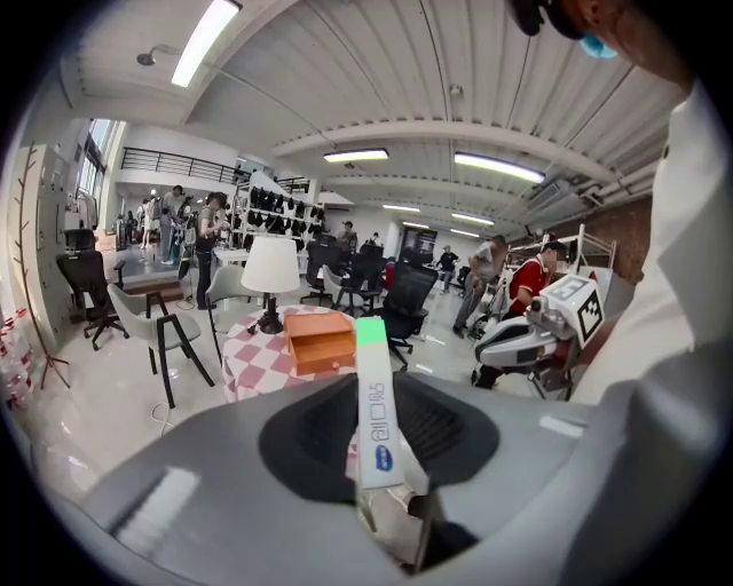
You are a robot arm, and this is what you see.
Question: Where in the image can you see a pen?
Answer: I can't see the pen here.

Question: Report the depth value at the table lamp.
Answer: The camera sees the table lamp at a depth of 0.52 m.

